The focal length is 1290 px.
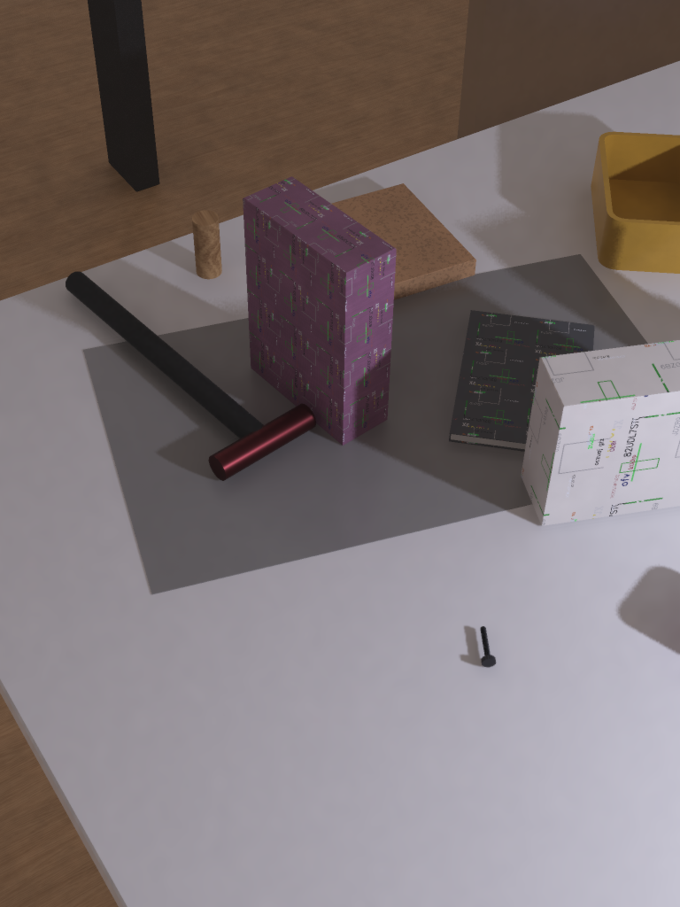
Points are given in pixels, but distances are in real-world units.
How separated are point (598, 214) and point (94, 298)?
58.0cm

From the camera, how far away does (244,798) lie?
98.1 cm

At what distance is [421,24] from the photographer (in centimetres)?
333.4

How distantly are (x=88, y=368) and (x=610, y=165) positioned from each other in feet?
2.25

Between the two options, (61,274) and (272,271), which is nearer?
(272,271)

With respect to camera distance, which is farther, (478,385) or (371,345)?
(478,385)

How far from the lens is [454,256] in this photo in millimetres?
1430

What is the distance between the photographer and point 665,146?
5.059ft

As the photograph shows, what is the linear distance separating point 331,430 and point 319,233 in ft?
0.67

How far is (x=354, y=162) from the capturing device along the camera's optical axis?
2.87 meters

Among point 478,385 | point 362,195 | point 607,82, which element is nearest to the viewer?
point 478,385

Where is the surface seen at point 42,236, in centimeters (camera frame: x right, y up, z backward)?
(-61.1, 44.7, -266.3)

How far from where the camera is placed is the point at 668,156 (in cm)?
155.1

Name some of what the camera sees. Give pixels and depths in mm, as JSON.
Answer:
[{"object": "book", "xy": [506, 375], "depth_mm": 1309}, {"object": "cylinder", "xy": [207, 244], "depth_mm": 1401}]

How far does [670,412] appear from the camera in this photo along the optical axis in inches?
43.50

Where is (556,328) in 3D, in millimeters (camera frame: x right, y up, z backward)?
(228, 132, -1362)

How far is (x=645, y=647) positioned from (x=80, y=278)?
70.9cm

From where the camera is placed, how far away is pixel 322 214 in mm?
1164
